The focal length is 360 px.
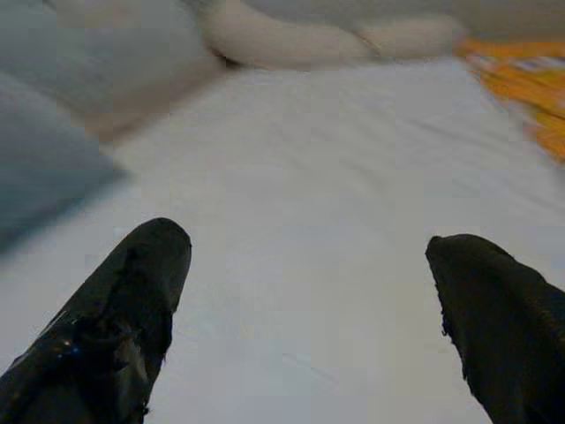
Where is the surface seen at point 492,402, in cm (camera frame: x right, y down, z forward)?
(4.3, 4.0, 7.4)

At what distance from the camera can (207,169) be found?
0.56 metres

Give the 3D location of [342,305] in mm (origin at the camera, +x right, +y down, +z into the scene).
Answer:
(53, 84, 317)

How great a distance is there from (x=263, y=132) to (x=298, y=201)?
252 millimetres

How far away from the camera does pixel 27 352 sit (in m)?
0.06

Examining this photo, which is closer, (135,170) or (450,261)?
(450,261)

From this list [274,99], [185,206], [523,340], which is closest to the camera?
[523,340]

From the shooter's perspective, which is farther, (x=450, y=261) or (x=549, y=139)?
(x=549, y=139)

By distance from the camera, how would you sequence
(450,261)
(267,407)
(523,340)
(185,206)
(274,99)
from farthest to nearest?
(274,99) > (185,206) > (267,407) > (450,261) > (523,340)

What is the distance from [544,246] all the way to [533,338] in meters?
0.36

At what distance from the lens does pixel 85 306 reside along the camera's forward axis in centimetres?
6.3

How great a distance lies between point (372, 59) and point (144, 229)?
1034mm

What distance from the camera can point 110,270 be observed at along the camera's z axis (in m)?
0.07

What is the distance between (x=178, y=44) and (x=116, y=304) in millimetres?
959

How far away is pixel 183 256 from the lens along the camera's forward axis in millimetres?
99

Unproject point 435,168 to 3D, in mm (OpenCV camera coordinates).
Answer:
(213, -57, 500)

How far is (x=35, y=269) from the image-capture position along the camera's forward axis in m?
0.39

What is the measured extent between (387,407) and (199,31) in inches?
40.49

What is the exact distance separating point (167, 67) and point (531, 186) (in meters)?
0.78

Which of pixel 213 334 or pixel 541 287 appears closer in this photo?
pixel 541 287

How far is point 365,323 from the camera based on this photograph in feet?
0.98

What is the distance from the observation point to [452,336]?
9.3cm

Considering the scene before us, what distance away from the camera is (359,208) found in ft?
1.43
